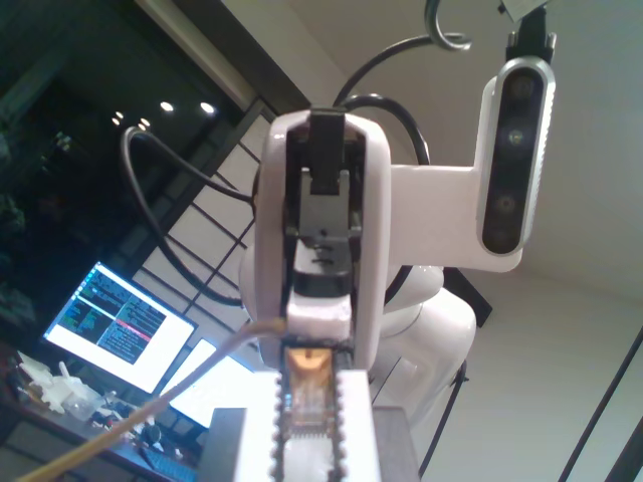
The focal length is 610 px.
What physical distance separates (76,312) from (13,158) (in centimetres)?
123.2

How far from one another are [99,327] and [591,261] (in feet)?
8.023

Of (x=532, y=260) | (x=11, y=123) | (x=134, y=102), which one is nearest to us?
(x=11, y=123)

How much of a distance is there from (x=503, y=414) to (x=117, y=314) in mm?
2148

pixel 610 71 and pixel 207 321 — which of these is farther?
pixel 207 321

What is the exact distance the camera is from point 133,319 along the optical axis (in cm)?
213.0

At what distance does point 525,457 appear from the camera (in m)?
3.067

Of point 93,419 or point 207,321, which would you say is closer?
point 93,419

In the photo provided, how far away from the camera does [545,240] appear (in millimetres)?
3297

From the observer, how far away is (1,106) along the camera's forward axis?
2795 millimetres

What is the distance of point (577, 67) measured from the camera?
221.8 centimetres

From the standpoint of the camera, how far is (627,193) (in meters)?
2.637

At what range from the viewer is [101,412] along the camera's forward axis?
6.330ft

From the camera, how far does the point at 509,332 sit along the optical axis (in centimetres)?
355.7

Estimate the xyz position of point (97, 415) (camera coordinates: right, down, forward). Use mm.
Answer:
(-687, 518, 1889)

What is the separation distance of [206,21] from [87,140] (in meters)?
0.821

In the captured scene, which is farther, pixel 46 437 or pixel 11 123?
pixel 11 123

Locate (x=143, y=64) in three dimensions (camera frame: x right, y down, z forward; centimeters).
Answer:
(-90.4, -91.1, 311.0)

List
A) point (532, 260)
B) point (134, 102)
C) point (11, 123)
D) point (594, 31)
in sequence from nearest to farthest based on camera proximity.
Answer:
1. point (594, 31)
2. point (11, 123)
3. point (134, 102)
4. point (532, 260)

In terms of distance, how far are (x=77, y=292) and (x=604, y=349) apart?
2552mm

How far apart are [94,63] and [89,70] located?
0.140 feet

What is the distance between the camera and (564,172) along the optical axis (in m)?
2.741

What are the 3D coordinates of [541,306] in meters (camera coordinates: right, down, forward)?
(1.254, 0.351, 3.540)
